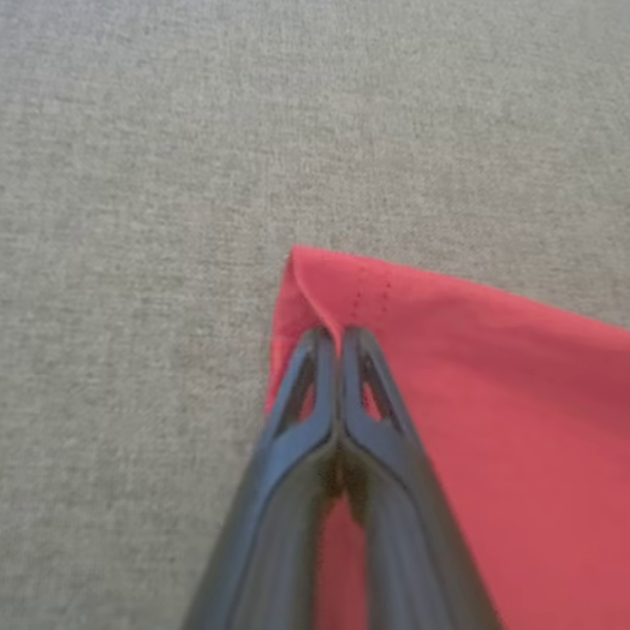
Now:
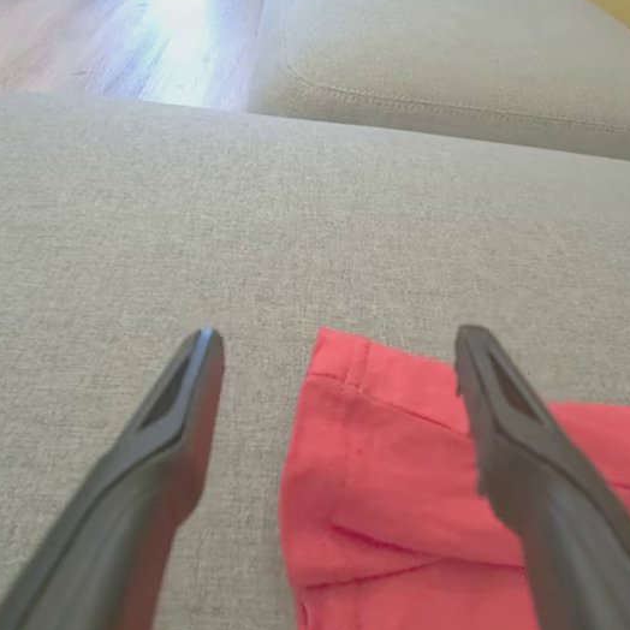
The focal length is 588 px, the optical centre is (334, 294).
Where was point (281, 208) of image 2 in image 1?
[227, 85]
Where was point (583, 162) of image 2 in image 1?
out of view
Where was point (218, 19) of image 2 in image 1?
out of view
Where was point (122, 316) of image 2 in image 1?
out of view
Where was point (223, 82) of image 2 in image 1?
out of view
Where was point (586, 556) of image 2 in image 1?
on the gripper
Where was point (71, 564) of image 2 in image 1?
on the gripper
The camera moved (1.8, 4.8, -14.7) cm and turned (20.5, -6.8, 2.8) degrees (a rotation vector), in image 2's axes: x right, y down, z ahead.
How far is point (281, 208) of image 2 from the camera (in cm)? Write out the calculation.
Same point in image 1: (227, 85)
Lens distortion: small
Corrected for the turn = (227, 85) rotated by (-20.5, 6.8, -2.8) degrees = (298, 308)
Parallax in y = 308 - 208 = 100 px
Pixels from centre = 308 - 294 = 14 px
Depth = (focal length · move down - pixels from centre · move ahead) / parallax = (588 · 4.8 - 14 · (-14.7)) / 100 = (2822.4 - (-205.8)) / 100 = 3028.2 / 100 = 30.3 cm
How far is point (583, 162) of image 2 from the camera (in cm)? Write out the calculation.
Same point in image 1: out of view, so can't triangulate
Estimated depth ≈ 40.8 cm
